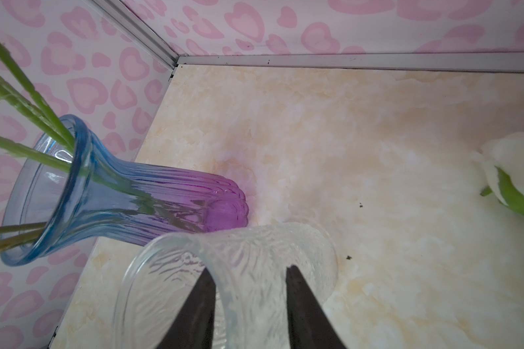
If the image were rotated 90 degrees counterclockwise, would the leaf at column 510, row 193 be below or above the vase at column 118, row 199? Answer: Above.
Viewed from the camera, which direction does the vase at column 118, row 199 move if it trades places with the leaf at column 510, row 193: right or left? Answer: Right.
